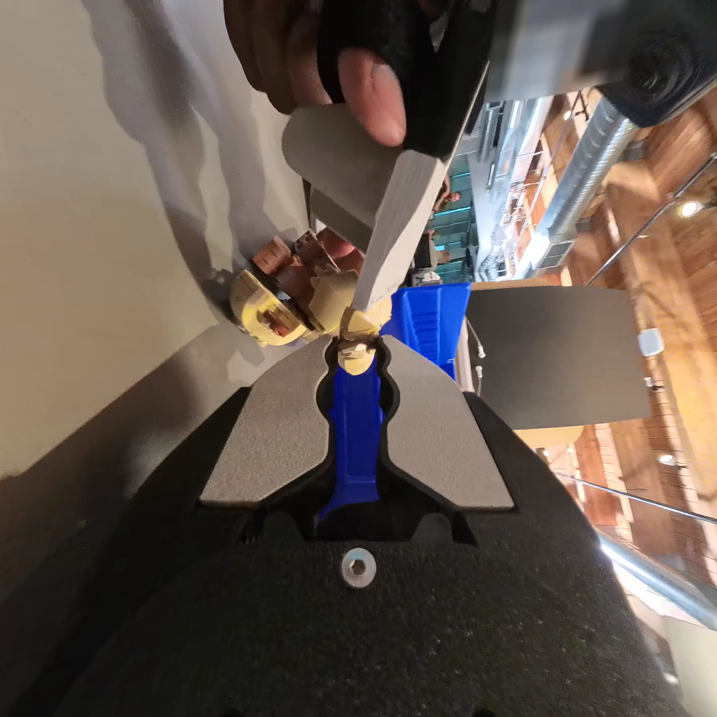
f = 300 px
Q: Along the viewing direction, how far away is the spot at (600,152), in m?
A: about 2.817 m
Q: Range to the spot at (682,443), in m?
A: about 2.743 m
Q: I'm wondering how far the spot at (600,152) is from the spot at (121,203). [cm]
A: about 405.3 cm
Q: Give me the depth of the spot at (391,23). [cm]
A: about 8.4 cm
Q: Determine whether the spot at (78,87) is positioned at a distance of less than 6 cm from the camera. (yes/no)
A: no
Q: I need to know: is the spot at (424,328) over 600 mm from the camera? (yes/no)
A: no
